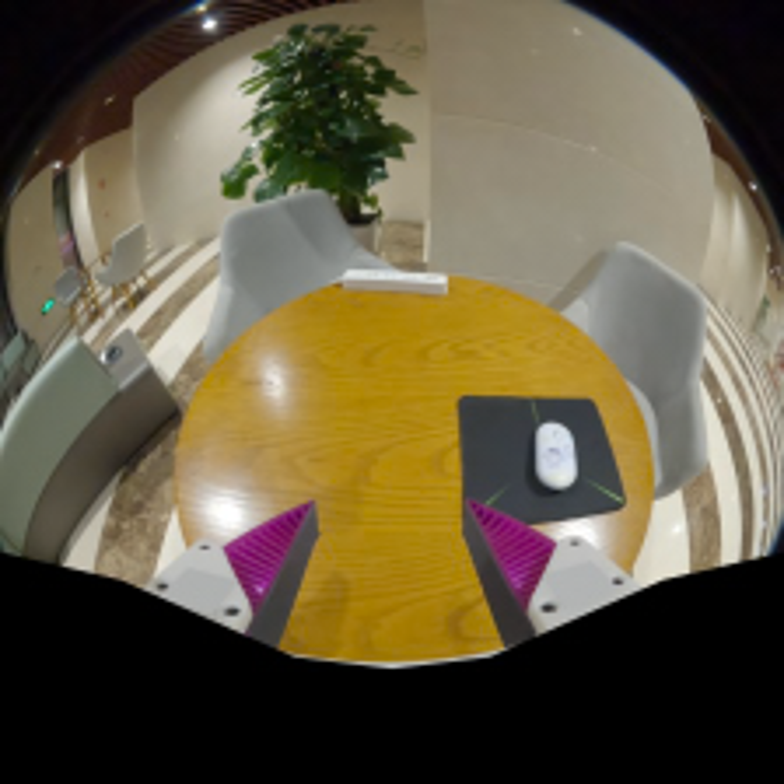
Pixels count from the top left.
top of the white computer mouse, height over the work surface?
4 cm

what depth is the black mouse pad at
41 cm

